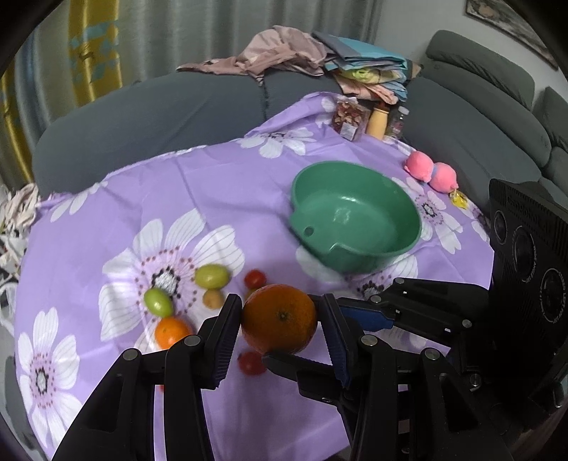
Operator: Work out how far the point at (x=259, y=340) is from the camera's viewpoint. A rough figure will do. Spell it out.
Robot: one hundred millimetres
Operator: Work out how far the point at (x=262, y=221) is from the camera's viewpoint. A rough figure will do. Spell it out.
Robot: three hundred twenty-two millimetres
Operator: Work out how far the point at (x=284, y=412) is from the camera's viewpoint. A rough figure will do. Spell it out.
Robot: one hundred seventy-seven millimetres
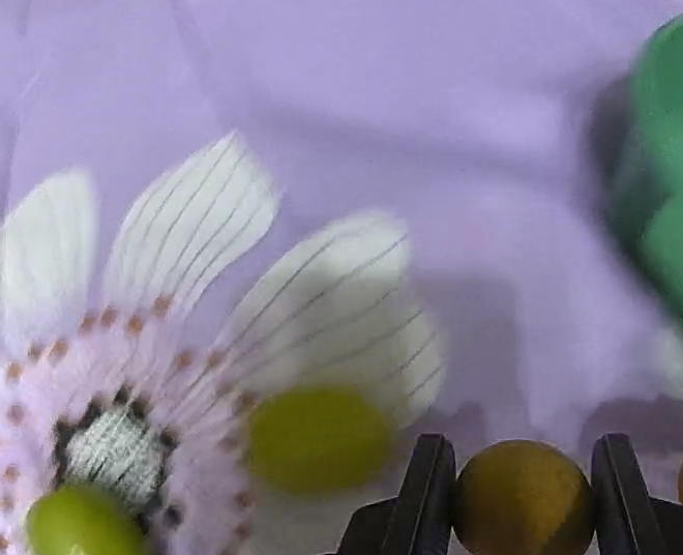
Operator: Work out how far the point at (x=473, y=3) is from the camera's viewpoint. A rough figure will do. Spell it out.
Robot: three hundred sixty millimetres
Operator: Work out how far the point at (x=155, y=90) is from the camera's viewpoint. A rough figure will do. Spell it out.
Robot: two hundred ninety-two millimetres
Operator: Work out how far the point at (x=664, y=244) is from the camera's viewpoint. A rough figure will do. Spell it out.
Robot: one hundred seventy-three millimetres
